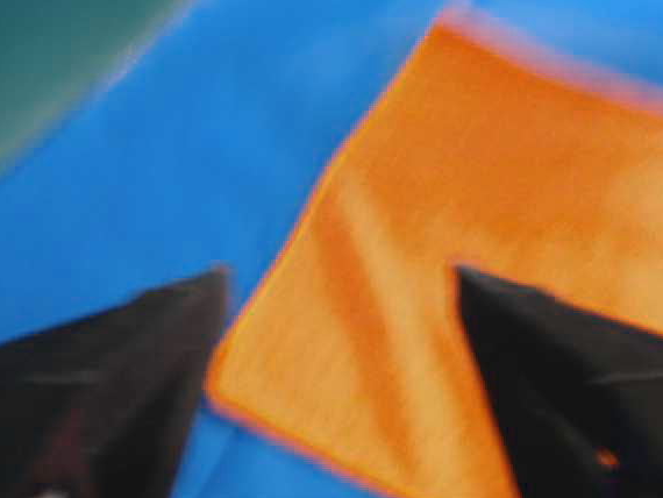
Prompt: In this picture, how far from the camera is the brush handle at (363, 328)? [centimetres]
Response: not visible

